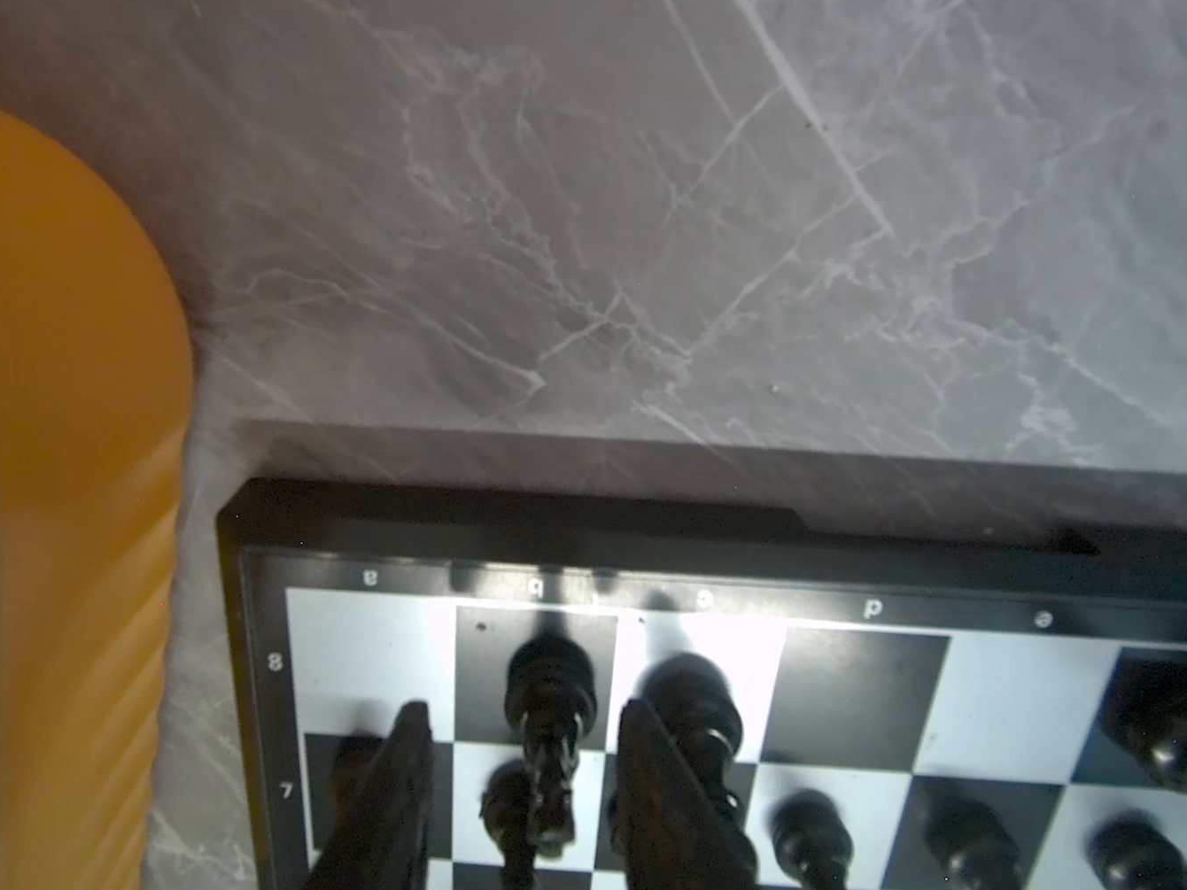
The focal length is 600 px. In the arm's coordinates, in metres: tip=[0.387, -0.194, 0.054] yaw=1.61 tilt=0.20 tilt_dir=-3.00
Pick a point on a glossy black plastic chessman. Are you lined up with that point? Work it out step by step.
Glossy black plastic chessman: at (1183, 729)
Where the gripper would land: (525, 640)
Gap right in the picture ≈ 0.123 m
Gap up in the picture ≈ -0.012 m
Picture right, in the arm's axes = (cos(yaw), sin(yaw)) = (cos(1.61), sin(1.61)) = (-0.039, 0.999)
Picture up, in the arm's axes = (-sin(yaw), cos(yaw)) = (-0.999, -0.039)
Move = gap right * picture right + gap up * picture up = 0.123 * (-0.039, 0.999) + (-0.012) * (-0.999, -0.039) = (0.007, 0.123) m
Goal = tip + move = (0.387, -0.194) + (0.007, 0.123) = (0.394, -0.071) m
Length of the move = sqrt(0.007^2 + 0.123^2) = 0.123 m
Lined up (within 0.02 m)? 0.123 >= 0.02, so no
